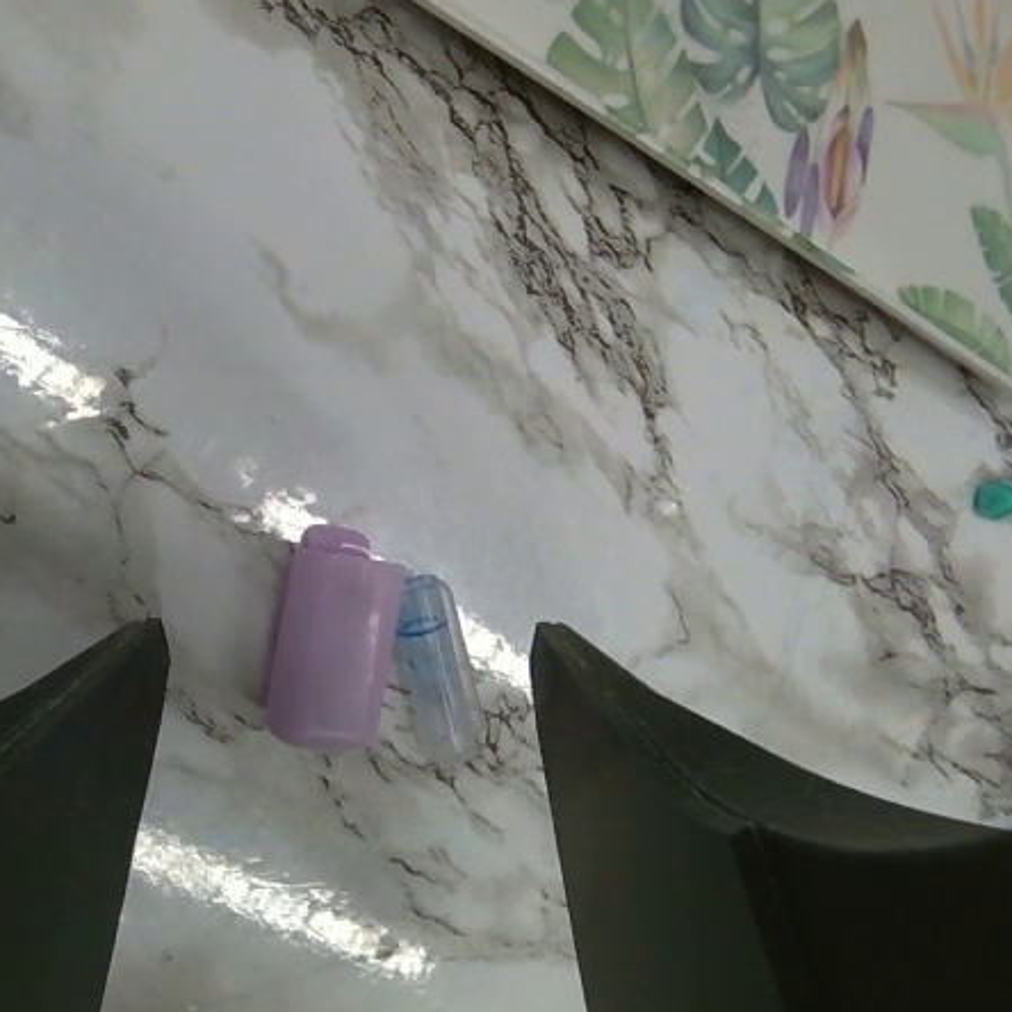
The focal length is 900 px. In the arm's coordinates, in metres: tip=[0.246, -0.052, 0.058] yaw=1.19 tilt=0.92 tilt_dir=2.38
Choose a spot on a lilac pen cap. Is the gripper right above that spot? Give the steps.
Lilac pen cap: at (343, 593)
Going straight down, the gripper lands at: (284, 622)
Error right in the picture: about 0.012 m
Error up in the picture: about 0.006 m
Picture right, in the arm's axes = (cos(yaw), sin(yaw)) = (cos(1.19), sin(1.19)) = (0.372, 0.928)
Picture up, in the arm's axes = (-sin(yaw), cos(yaw)) = (-0.928, 0.372)
Move = error right * picture right + error up * picture up = 0.012 * (0.372, 0.928) + 0.006 * (-0.928, 0.372) = (-0.001, 0.013) m
New position = tip + move = (0.246, -0.052) + (-0.001, 0.013) = (0.245, -0.039) m
Distance to move = sqrt((-0.001)^2 + 0.013^2) = 0.013 m
Lined up (within 0.02 m)? 0.013 < 0.02, so yes
